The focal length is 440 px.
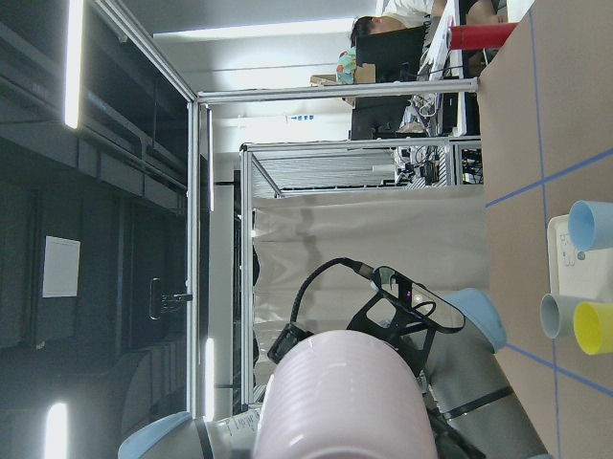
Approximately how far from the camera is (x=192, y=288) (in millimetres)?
1388

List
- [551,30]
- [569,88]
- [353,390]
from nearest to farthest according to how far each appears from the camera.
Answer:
[353,390], [569,88], [551,30]

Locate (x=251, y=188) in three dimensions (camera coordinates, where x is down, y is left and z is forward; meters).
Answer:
(-0.184, 0.263, 2.073)

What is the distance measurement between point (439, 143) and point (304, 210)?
688 mm

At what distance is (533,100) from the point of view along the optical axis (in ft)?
3.321

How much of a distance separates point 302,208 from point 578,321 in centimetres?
142.1

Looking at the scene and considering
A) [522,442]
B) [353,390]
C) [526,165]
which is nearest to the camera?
[353,390]

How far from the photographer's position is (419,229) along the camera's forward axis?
1945 millimetres

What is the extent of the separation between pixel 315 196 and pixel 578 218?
1.389 meters

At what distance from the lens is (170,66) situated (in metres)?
1.226

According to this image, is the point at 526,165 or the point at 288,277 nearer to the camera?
the point at 526,165

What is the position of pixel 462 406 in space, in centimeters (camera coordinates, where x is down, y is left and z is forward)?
(16.8, -14.4, 41.4)

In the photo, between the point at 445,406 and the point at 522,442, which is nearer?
the point at 522,442

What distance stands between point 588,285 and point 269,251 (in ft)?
4.589

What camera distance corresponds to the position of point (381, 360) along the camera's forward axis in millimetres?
259

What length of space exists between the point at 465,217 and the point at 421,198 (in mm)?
202

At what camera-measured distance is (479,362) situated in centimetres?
42.9

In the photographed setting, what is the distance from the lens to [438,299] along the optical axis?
0.457 meters

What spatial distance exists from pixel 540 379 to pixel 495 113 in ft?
2.351

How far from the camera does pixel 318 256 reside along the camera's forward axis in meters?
1.990

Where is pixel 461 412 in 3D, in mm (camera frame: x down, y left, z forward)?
(172, -143, 412)

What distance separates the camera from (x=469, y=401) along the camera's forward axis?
1.350 feet

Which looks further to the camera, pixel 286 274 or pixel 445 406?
pixel 286 274
